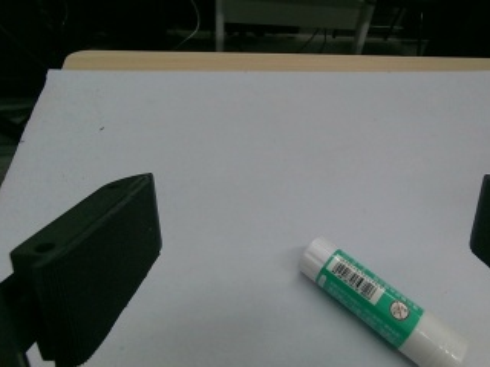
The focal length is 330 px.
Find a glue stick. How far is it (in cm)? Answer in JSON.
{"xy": [435, 347], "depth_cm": 17.2}
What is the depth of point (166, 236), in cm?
21.7
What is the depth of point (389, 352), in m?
0.186
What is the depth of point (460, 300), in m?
0.217
